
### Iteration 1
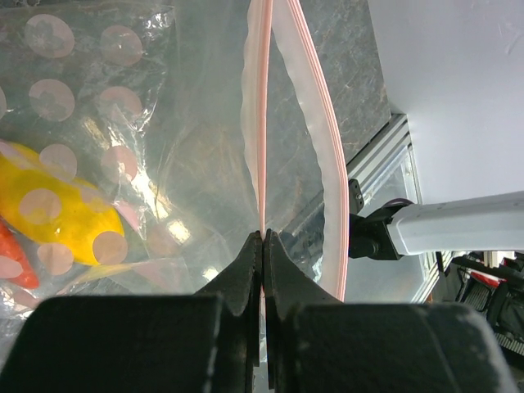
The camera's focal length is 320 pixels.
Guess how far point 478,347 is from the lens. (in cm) 3.1 centimetres
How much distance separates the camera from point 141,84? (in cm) 33.0 centimetres
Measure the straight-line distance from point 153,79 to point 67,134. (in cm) 10.1 centimetres
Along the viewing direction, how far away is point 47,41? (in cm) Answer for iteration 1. 27.3 centimetres

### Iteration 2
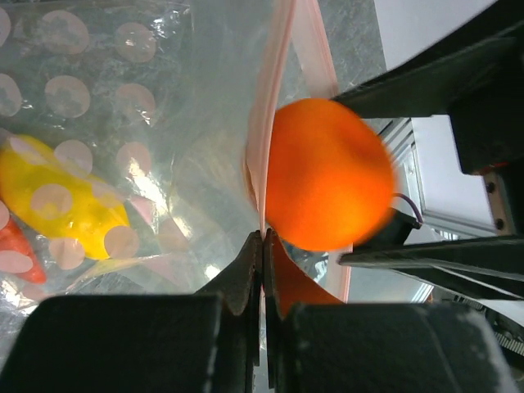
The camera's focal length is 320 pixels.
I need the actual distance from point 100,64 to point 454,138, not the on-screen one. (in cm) 30.2 centimetres
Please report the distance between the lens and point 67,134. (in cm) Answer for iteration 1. 29.6 centimetres

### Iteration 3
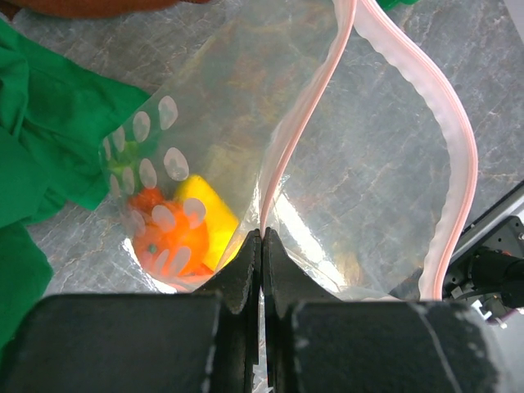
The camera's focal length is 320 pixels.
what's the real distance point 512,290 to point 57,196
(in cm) 56.3 centimetres
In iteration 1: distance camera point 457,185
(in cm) 71.8 centimetres
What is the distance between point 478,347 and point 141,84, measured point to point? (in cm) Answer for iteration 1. 35.9 centimetres

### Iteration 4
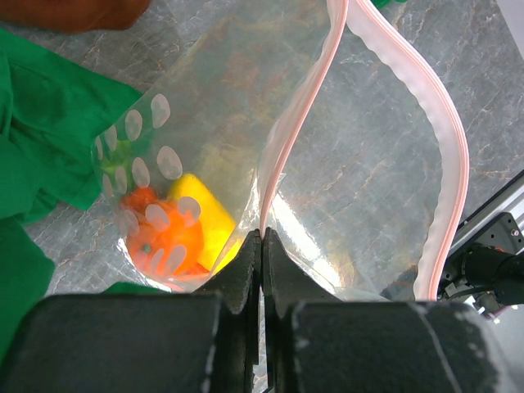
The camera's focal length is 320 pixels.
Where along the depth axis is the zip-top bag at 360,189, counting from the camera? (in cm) 45.3 centimetres
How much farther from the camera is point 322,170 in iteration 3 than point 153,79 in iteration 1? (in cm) 9.9 centimetres

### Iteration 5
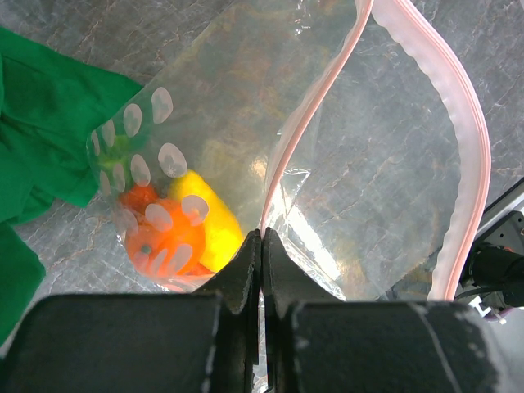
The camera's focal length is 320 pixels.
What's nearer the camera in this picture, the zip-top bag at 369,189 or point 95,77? point 95,77
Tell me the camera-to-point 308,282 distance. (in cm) 8.9 centimetres
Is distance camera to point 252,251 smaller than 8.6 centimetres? no
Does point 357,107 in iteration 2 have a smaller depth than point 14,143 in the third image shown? yes
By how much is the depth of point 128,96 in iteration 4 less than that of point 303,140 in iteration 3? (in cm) 6.6 centimetres
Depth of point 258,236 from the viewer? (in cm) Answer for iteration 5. 13.9 centimetres
